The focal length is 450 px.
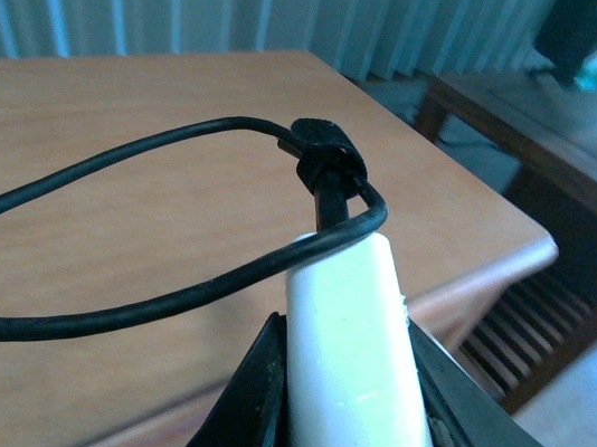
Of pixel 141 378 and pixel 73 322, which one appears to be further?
pixel 141 378

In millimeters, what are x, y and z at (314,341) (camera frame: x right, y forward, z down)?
(3, 75, 20)

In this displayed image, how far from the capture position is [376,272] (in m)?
0.084

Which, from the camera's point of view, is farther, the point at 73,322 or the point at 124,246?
the point at 124,246

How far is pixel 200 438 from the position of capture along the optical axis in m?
0.063

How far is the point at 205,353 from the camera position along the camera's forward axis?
23.9 centimetres

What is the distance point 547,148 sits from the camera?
0.595 metres

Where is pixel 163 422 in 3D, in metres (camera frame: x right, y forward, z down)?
(-0.064, 0.207, 0.095)

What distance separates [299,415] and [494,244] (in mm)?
345

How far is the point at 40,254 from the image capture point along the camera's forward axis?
0.874ft

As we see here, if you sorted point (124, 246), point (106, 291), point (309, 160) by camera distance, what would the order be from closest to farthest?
point (309, 160) < point (106, 291) < point (124, 246)

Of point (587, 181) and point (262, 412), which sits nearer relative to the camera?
point (262, 412)

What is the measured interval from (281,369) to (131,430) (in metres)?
0.159

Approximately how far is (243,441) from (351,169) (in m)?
0.068

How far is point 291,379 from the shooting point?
0.246 feet

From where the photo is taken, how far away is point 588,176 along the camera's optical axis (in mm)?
551

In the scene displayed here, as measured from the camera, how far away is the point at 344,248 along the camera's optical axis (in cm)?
8.8

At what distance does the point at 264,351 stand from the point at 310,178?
0.152ft

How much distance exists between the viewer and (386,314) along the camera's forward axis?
3.07 inches

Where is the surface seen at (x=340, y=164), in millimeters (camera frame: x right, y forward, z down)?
(10, 109, -14)

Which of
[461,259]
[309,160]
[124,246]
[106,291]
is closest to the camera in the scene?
[309,160]

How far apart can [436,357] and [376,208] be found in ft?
0.109
